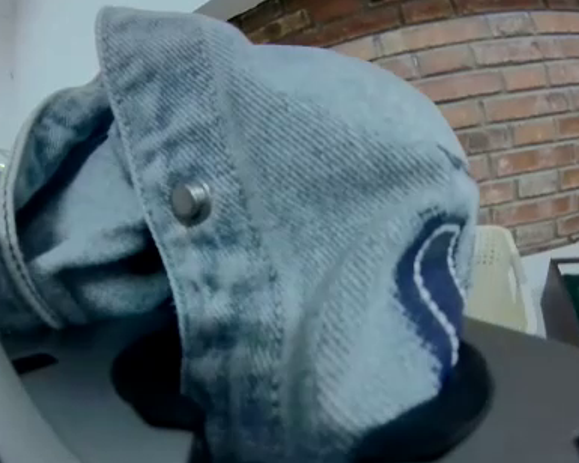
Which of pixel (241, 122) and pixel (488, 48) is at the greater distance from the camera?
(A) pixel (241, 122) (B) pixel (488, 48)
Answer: (B)
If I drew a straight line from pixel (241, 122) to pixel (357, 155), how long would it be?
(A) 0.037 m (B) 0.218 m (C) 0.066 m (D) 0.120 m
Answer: (A)
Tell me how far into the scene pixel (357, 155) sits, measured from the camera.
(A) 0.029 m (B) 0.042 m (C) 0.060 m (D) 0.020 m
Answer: (C)
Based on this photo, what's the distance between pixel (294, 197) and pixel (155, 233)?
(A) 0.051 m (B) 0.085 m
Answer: (A)
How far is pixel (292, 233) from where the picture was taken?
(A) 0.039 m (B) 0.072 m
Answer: (B)
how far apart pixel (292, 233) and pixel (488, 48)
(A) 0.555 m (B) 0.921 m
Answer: (A)
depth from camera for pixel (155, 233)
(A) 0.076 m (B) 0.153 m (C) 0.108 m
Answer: (A)
